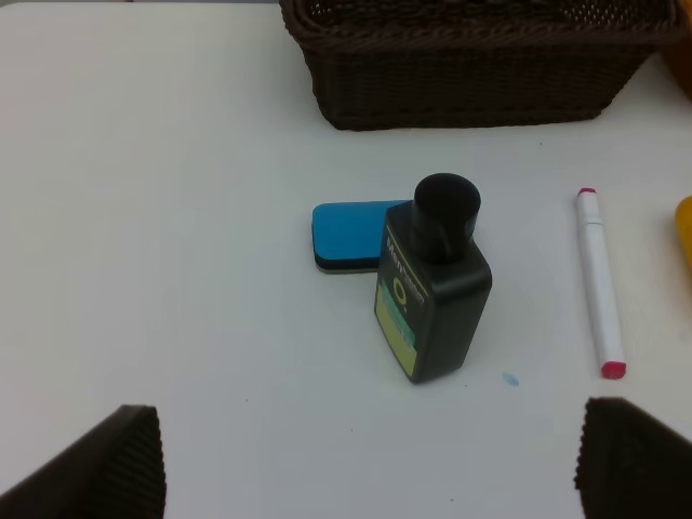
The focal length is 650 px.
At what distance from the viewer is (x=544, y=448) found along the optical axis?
0.383 m

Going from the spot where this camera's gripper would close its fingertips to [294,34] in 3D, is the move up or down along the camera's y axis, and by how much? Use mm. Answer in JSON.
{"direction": "up", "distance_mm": 181}

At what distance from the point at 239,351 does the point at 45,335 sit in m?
0.118

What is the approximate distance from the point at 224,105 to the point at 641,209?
335 millimetres

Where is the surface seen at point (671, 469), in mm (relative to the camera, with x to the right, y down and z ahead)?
(44, 28, 91)

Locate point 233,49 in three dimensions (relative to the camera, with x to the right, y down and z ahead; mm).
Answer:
(-103, -187, 575)

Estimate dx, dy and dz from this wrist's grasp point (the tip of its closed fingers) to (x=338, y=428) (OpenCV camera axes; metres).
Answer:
(-0.011, 0.066, 0.259)

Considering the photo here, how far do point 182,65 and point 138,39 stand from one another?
0.171 ft

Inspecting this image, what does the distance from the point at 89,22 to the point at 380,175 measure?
0.995ft

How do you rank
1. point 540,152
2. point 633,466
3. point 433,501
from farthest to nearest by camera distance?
1. point 540,152
2. point 433,501
3. point 633,466

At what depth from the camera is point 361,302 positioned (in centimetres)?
43.4

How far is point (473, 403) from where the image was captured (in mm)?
397

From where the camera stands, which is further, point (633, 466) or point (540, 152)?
point (540, 152)

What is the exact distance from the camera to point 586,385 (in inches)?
16.09

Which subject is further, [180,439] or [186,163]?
[186,163]

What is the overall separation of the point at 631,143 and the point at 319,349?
317mm

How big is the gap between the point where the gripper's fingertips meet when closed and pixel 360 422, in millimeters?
269

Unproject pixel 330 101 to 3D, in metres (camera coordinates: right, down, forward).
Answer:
(-0.016, -0.123, 0.496)

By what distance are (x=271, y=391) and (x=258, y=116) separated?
0.240 meters

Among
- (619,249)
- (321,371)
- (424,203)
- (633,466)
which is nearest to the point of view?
(633,466)

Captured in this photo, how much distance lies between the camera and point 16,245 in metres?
0.443

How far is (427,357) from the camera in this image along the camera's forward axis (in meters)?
0.369

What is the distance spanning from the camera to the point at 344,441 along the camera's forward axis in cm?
37.8

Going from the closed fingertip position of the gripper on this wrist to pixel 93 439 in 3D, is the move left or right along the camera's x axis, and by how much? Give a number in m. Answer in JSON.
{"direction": "left", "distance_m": 0.044}

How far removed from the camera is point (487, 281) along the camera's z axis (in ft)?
1.076

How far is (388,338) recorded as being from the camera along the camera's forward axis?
0.411 meters

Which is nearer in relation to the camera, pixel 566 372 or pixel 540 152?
pixel 566 372
